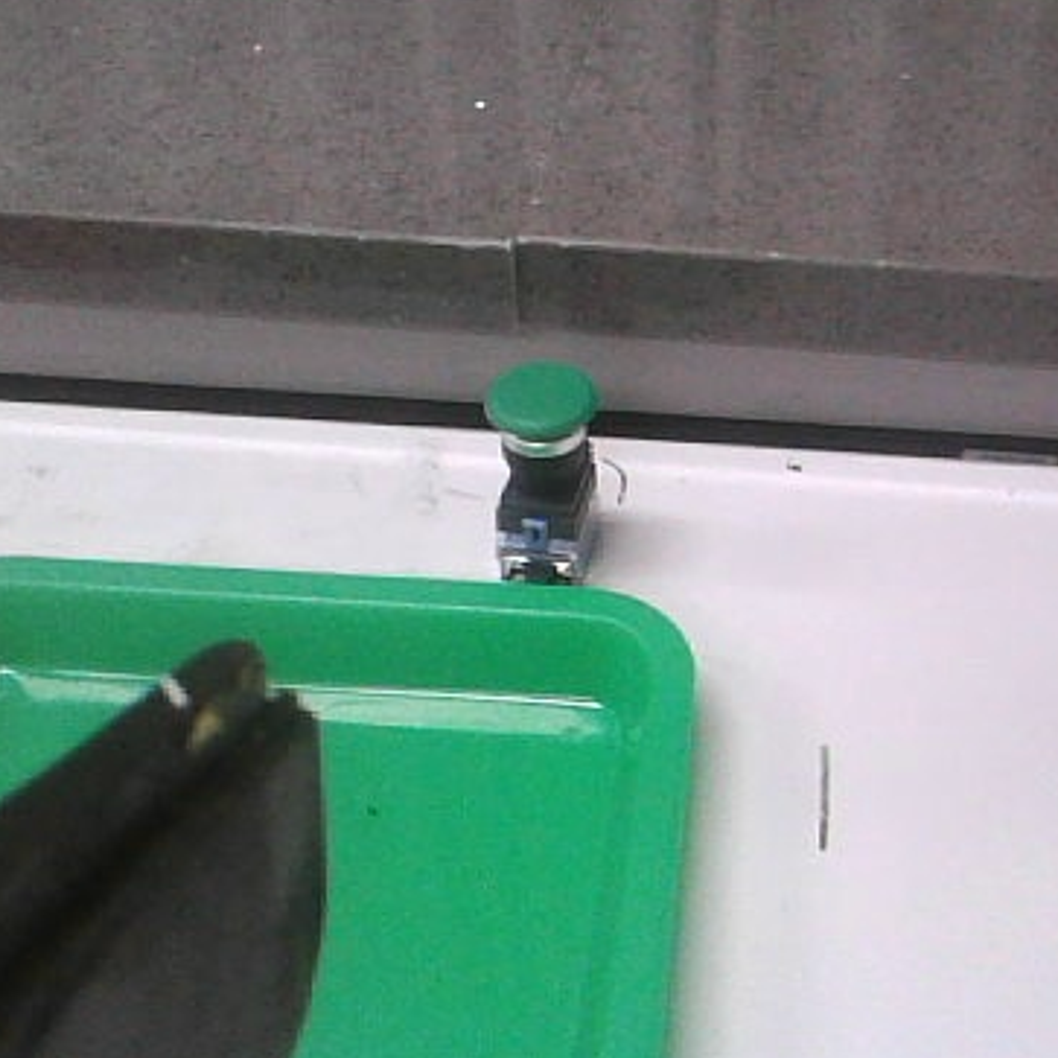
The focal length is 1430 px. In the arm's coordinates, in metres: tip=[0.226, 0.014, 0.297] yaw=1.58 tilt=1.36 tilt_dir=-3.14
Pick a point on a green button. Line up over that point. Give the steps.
Green button: at (543, 464)
Spot straight below the gripper: below the image
Gap right in the image ~ -0.066 m
Gap up in the image ~ 0.305 m
Image right, in the arm's axes = (cos(yaw), sin(yaw)) = (cos(1.58), sin(1.58)) = (-0.009, 1.000)
Image up, in the arm's axes = (-sin(yaw), cos(yaw)) = (-1.000, -0.009)
Move = gap right * image right + gap up * image up = -0.066 * (-0.009, 1.000) + 0.305 * (-1.000, -0.009) = (-0.304, -0.069) m
Goal = tip + move = (0.226, 0.014) + (-0.304, -0.069) = (-0.078, -0.055) m
Length of the move = sqrt((-0.304)**2 + (-0.069)**2) = 0.312 m
Lined up before the move (within 0.02 m)? 0.312 >= 0.02, so no
